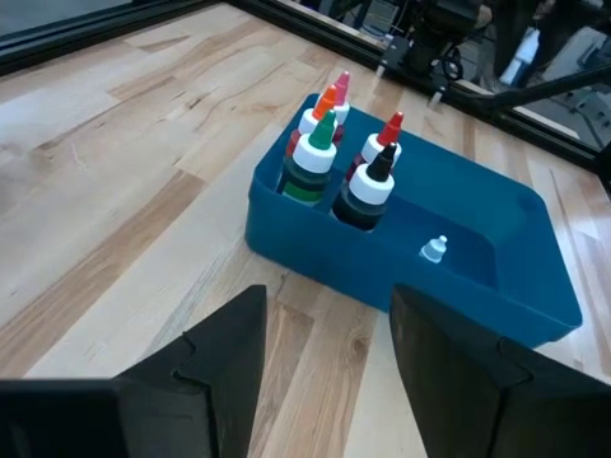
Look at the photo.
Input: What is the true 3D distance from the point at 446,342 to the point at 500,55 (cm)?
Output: about 38.4 cm
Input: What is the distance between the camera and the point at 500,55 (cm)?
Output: about 37.8 cm
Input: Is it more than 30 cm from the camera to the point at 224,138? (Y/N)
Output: Y
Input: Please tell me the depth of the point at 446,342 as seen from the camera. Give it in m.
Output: about 0.074 m
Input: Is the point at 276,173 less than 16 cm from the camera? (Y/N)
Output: N
